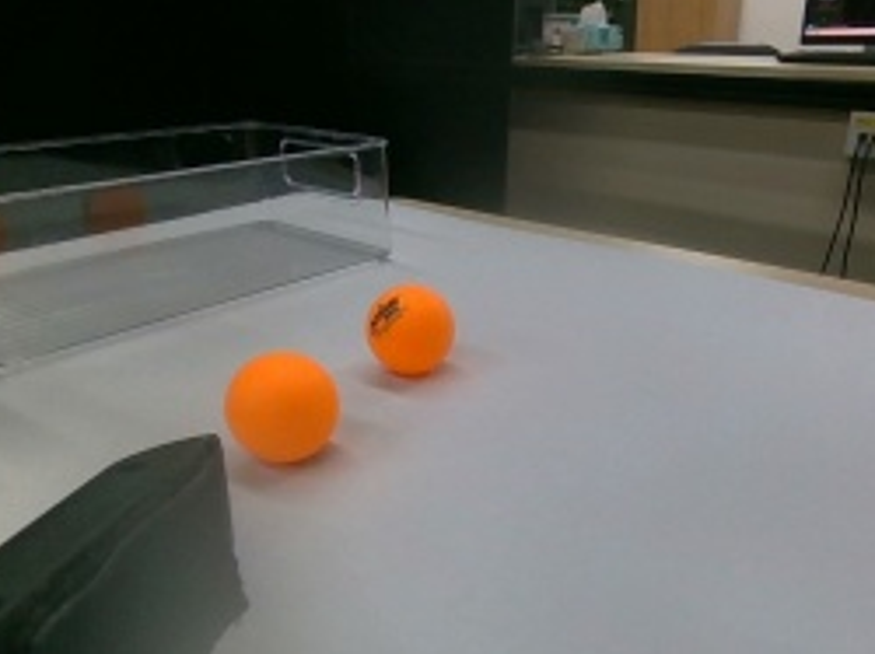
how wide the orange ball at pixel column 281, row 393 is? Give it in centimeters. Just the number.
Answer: 3.8
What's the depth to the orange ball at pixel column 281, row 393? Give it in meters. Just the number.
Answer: 0.259
